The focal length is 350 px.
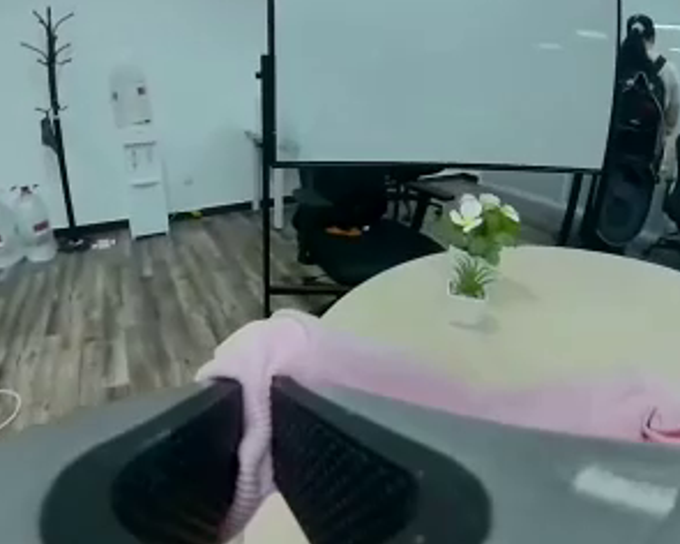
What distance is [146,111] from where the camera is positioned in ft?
6.681

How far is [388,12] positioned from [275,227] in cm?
202.5

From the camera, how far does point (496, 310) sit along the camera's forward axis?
529 millimetres

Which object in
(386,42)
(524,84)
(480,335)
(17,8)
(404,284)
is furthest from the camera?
(17,8)

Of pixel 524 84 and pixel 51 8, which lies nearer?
pixel 524 84

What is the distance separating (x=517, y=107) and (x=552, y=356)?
0.870m

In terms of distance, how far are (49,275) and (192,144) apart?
1433 millimetres

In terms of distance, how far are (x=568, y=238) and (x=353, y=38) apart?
269.7 centimetres

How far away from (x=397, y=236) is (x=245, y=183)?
176.2 cm

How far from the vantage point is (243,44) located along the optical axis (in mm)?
2308

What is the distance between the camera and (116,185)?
2139 mm

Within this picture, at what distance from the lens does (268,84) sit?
850mm

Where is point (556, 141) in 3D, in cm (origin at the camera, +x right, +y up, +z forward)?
(73.8, 39.7, 107.2)

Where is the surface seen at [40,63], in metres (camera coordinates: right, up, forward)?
(-1.963, 1.375, 1.496)

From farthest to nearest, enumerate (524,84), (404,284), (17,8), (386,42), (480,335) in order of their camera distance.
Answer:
(17,8) > (524,84) > (386,42) > (404,284) > (480,335)

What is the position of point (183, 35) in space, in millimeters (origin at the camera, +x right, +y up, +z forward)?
(-1089, 1742, 2005)

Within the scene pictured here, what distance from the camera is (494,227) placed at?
51.4 centimetres

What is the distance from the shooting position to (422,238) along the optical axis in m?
1.518

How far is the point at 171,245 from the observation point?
2.238 m

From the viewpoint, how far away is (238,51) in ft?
7.562

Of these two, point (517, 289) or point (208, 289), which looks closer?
point (517, 289)

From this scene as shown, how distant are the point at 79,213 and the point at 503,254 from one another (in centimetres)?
261.8

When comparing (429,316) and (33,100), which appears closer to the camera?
(429,316)
